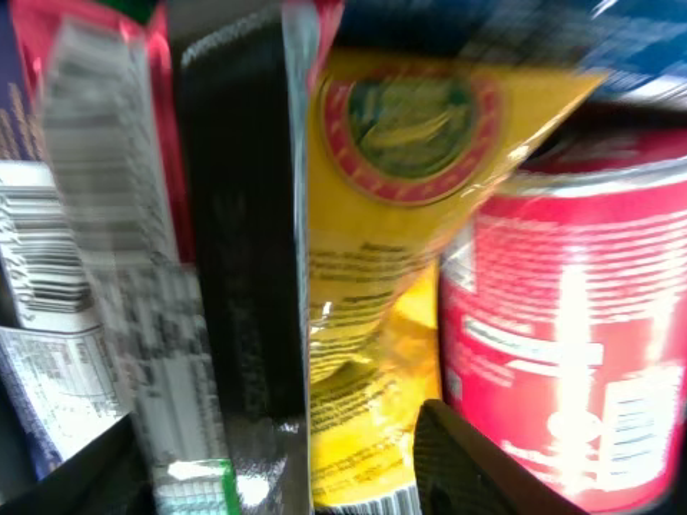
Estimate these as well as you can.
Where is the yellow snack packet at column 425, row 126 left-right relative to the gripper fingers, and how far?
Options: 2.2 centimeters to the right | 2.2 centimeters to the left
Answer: 2.2 centimeters to the right
